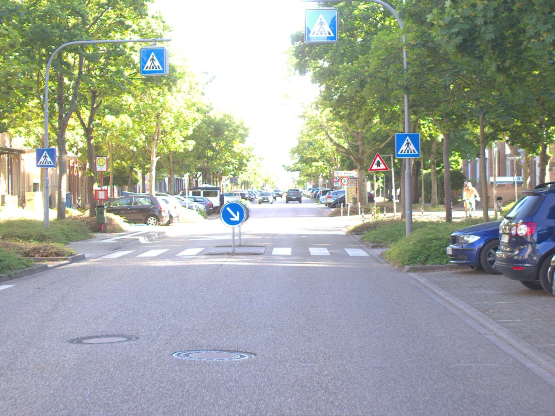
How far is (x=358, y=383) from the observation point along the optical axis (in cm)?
940

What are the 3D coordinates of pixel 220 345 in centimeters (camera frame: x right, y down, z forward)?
(-57, 136, 1178)

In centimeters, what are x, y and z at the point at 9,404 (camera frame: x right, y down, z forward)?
(-193, 140, 856)

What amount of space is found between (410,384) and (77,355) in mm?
3380

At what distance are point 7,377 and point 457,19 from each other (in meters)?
10.2

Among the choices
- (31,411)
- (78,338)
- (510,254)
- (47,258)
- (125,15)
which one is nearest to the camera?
(31,411)

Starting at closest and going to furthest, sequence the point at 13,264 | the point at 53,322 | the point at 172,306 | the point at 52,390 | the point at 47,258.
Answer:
the point at 52,390
the point at 53,322
the point at 172,306
the point at 13,264
the point at 47,258

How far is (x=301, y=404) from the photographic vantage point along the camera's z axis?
8.50 metres

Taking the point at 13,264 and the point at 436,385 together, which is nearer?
the point at 436,385

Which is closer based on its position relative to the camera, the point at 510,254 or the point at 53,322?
the point at 53,322

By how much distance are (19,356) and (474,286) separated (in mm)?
9419

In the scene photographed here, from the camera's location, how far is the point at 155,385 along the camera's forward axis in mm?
9400

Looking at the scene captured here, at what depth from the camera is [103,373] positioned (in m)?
9.99

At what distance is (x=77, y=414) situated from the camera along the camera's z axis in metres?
8.20

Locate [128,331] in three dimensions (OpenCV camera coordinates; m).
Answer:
(-1.64, 1.35, 13.07)

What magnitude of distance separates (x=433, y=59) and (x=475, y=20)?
9586 millimetres

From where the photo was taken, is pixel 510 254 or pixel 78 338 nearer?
pixel 78 338

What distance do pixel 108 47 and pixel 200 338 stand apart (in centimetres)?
2756

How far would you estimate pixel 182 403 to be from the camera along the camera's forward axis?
28.1 feet

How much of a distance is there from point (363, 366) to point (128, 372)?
2.05 metres

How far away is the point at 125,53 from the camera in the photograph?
40190mm

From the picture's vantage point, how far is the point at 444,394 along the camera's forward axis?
9.06 metres

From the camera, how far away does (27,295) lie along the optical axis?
1892 cm
